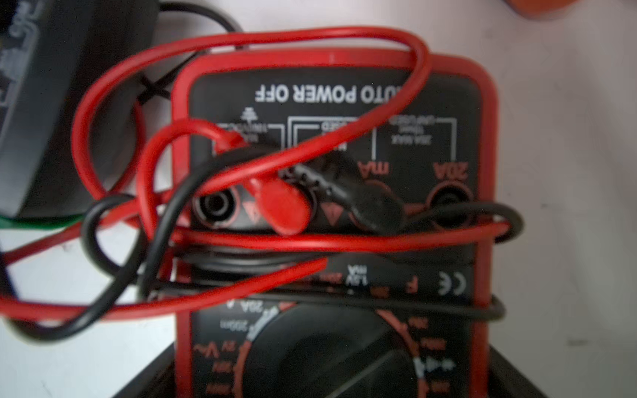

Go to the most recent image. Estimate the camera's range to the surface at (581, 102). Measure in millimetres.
Approximately 88 millimetres.

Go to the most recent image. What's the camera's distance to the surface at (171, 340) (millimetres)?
It's about 99 millimetres away.

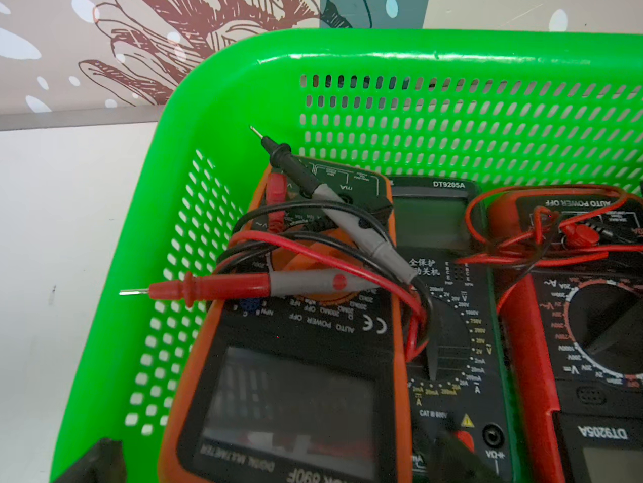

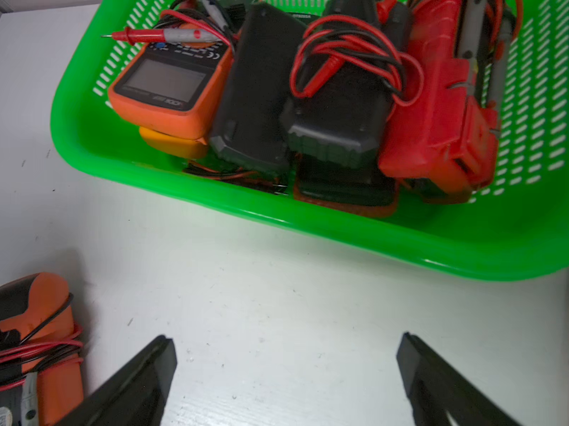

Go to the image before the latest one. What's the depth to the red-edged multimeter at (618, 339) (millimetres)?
The camera is 189 millimetres from the red-edged multimeter at (618, 339).

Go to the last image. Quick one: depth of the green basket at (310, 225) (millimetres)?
Its depth is about 135 millimetres.

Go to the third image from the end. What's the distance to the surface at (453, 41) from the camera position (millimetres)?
Maybe 88 millimetres.

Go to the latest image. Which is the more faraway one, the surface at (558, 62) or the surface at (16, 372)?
The surface at (16, 372), it's more distant.

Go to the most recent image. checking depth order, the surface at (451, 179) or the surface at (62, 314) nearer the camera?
the surface at (451, 179)

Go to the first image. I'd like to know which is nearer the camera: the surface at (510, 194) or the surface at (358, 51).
Closer: the surface at (358, 51)

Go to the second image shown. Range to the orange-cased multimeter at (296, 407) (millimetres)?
Depth: 118 millimetres.

